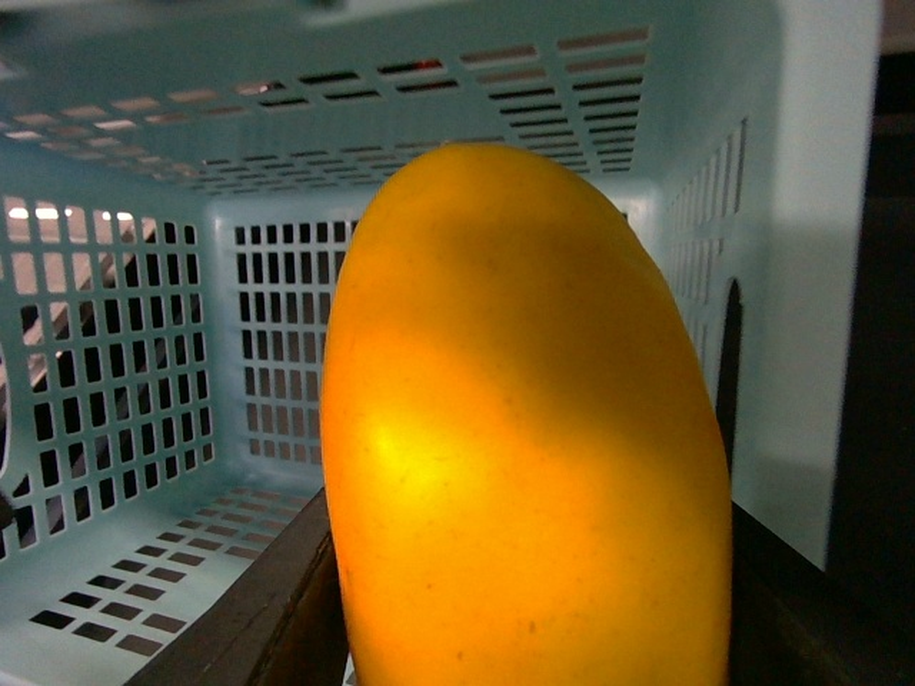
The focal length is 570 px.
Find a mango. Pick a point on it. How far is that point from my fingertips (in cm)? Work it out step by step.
Where the fingertips would meet: pixel (502, 477), depth ≈ 10.0 cm
Mango: pixel (529, 430), depth ≈ 6.2 cm
Ahead = object depth - fingertip depth = 6.2 - 10.0 = -3.8 cm
Right of the fingertips ≈ 0.0 cm
Down from the fingertips ≈ -1.4 cm
Straight-line distance = √(ahead² + right² + down²) = √((-3.8)² + 0.0² + (-1.4)²) = 4.0 cm
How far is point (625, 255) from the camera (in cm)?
7.4
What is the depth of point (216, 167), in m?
0.305
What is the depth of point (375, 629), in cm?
6.7
